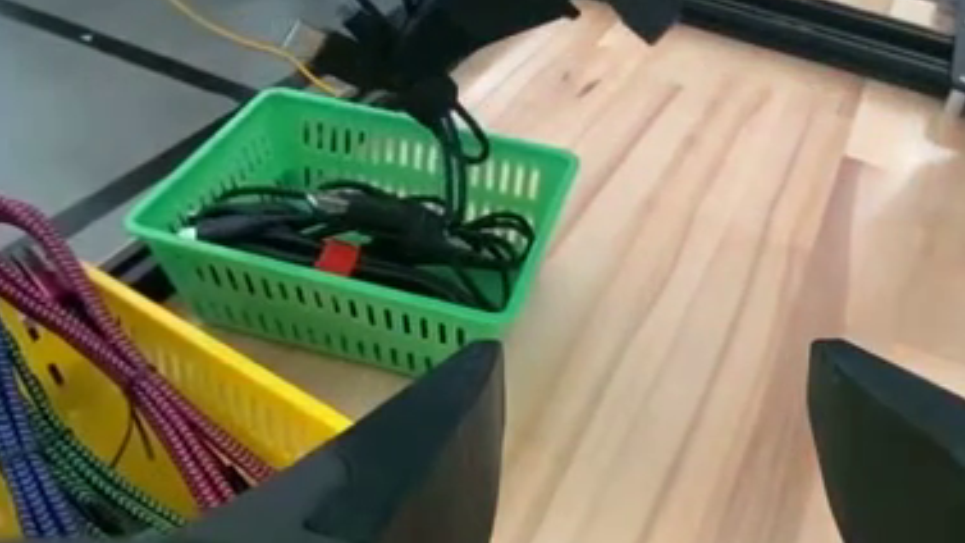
How much more forward travel do the fingers need to be level with the green basket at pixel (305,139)? Use a full sentence.
Answer: The fingertips would draw even with the green basket after a forward move of 288 millimeters.
Give the horizontal offset in the image from the fingertips to the red strap. Use a full sentence.
Answer: Laterally, the red strap lies away from the gripper tips by 107 millimeters left.
How far forward, along the gripper's axis, is the red strap from the tips of the jaws? Use a full sentence.
Answer: The forward distance from the fingertips along the gripper's axis to the red strap is 202 millimeters.
